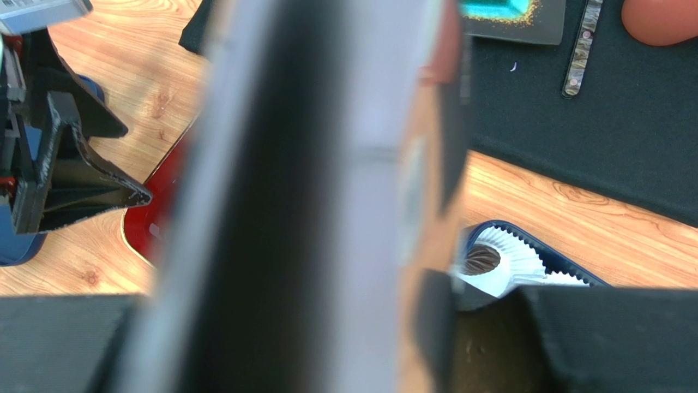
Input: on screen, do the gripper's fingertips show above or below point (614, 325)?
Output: Above
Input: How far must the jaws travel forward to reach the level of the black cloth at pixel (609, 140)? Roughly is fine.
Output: 14 cm
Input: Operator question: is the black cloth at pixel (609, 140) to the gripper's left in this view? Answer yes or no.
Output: No
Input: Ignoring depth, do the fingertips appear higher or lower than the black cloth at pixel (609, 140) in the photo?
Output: Lower
